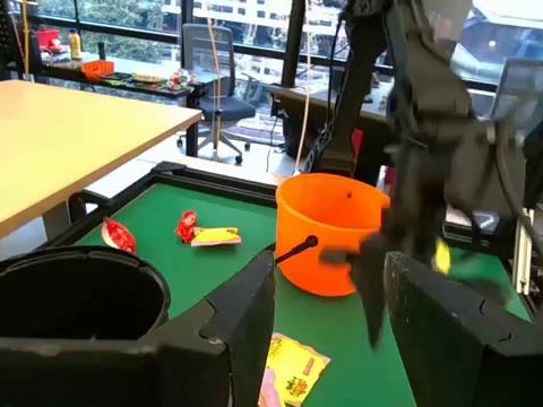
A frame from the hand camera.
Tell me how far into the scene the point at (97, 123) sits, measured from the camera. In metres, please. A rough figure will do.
1.04 m
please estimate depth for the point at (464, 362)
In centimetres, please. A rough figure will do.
6 cm
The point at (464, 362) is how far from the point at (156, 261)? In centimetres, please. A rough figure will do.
55 cm
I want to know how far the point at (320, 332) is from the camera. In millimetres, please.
474 mm
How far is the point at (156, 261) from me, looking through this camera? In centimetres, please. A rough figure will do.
57 cm
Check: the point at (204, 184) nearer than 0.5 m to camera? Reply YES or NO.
NO
